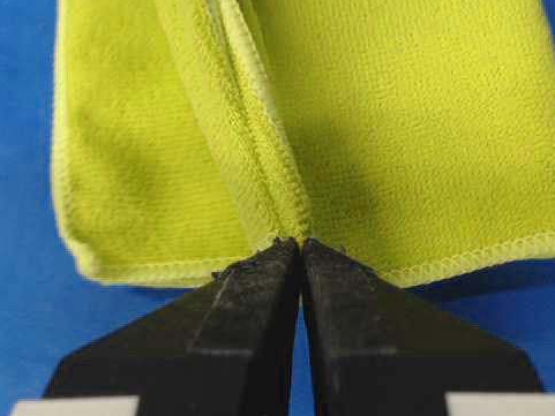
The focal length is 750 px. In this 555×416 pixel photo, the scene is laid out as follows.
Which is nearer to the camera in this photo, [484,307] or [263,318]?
[263,318]

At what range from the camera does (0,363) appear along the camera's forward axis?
0.728 feet

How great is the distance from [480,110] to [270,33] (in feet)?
0.223

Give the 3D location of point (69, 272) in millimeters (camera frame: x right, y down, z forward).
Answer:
(-63, 20, 228)

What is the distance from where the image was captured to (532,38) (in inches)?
8.92

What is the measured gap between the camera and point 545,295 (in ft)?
0.708

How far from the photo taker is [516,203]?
0.689 feet

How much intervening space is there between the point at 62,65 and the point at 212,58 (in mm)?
86

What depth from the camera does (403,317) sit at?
0.101m

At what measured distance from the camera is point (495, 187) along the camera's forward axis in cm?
21.2

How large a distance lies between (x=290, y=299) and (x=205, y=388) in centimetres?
5.6

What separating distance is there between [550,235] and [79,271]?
13.8 cm

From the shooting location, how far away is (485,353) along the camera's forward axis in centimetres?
8.6

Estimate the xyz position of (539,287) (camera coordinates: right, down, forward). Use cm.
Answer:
(7.7, 2.3, 21.7)

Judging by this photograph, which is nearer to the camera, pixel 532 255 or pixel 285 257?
pixel 285 257

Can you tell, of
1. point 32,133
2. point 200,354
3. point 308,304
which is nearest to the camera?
point 200,354

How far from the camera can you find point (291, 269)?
0.137 meters

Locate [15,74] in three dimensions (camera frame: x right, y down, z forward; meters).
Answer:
(-0.085, -0.043, 0.249)

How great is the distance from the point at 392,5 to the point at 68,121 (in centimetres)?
10.6

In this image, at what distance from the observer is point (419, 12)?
23.2 centimetres

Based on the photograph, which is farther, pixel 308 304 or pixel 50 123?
pixel 50 123

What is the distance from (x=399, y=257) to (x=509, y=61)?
0.229 ft

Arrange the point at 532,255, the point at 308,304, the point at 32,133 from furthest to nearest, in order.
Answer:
the point at 32,133, the point at 532,255, the point at 308,304
